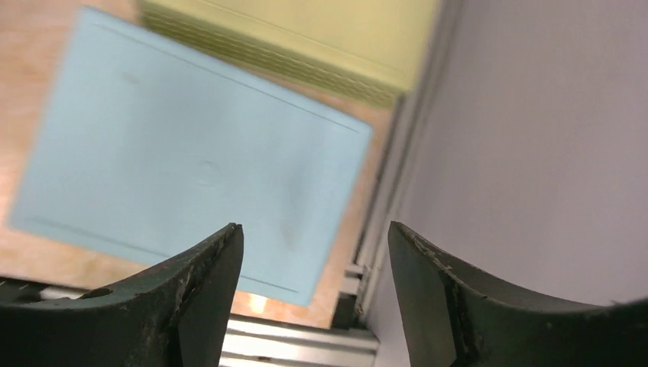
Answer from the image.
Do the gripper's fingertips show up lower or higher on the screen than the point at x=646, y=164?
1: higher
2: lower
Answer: 2
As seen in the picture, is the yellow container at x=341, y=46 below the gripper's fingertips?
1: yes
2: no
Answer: 2
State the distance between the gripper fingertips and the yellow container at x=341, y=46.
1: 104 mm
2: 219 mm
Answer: 2
